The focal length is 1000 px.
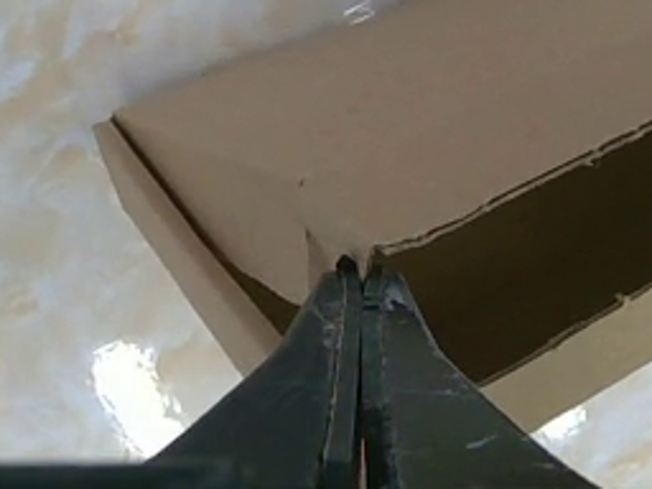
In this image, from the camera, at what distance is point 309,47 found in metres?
0.30

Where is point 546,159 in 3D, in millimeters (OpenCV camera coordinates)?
(34, -13, 150)

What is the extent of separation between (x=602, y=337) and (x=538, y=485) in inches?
6.64

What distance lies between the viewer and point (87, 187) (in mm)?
304

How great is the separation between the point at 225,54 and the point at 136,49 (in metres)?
0.03

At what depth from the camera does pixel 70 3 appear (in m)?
0.30

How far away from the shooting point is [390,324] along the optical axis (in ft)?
0.40

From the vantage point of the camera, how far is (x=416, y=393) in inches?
3.86

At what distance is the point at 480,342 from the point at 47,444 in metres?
0.16

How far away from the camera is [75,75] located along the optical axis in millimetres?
300

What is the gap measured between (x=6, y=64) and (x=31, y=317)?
75 mm

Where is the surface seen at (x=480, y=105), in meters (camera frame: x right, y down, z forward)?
(0.027, -0.024, 0.171)

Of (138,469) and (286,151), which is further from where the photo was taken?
(286,151)

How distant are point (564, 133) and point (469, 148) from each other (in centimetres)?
1.5

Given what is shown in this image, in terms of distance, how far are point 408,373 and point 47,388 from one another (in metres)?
0.22

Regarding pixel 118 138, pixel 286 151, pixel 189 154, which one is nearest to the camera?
pixel 286 151

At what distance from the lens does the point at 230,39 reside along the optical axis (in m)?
0.31

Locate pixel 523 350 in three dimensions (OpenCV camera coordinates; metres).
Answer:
(0.039, 0.020, 0.195)

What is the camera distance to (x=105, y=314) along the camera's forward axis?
30.8cm

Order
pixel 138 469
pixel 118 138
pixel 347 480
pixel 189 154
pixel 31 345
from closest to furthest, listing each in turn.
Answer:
pixel 138 469, pixel 347 480, pixel 189 154, pixel 118 138, pixel 31 345

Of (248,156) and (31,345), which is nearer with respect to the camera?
(248,156)

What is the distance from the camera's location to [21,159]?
29.8cm

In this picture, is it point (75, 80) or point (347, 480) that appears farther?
point (75, 80)
